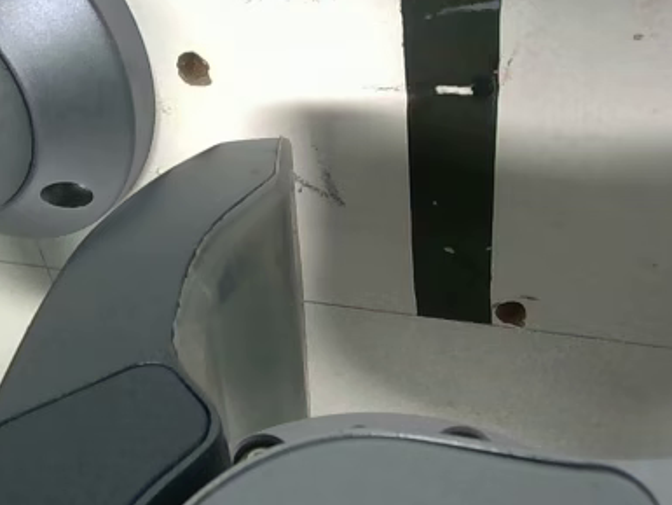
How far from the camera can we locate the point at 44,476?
0.213 ft

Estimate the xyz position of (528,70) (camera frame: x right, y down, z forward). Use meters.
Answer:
(0.040, -0.038, 0.144)

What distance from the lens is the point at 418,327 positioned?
19.8cm

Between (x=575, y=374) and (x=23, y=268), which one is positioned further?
(x=23, y=268)

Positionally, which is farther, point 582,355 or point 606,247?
point 582,355

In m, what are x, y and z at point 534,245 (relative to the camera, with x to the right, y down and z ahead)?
(0.048, -0.002, 0.171)

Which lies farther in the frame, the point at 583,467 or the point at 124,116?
the point at 124,116

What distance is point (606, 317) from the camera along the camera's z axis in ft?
0.586

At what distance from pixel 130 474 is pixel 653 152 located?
0.128m

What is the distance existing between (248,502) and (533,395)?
0.158 meters

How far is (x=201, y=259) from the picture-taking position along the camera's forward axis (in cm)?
8.9

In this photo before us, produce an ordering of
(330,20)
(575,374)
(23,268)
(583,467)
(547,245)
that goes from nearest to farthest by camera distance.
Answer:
(583,467)
(330,20)
(547,245)
(575,374)
(23,268)

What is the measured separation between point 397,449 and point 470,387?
150 millimetres

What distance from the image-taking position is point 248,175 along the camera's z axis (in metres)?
0.105

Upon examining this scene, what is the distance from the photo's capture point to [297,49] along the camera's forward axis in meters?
0.153

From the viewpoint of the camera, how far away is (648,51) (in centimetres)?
13.6

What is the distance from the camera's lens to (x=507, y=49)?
0.142 meters

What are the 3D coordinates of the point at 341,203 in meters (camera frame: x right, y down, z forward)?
(0.001, -0.013, 0.177)

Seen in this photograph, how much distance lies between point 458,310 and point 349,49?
78 millimetres

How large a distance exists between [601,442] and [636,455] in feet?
0.035

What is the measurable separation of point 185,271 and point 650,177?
0.111 m

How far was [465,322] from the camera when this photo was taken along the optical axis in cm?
19.1

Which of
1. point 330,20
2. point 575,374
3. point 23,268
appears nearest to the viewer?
point 330,20
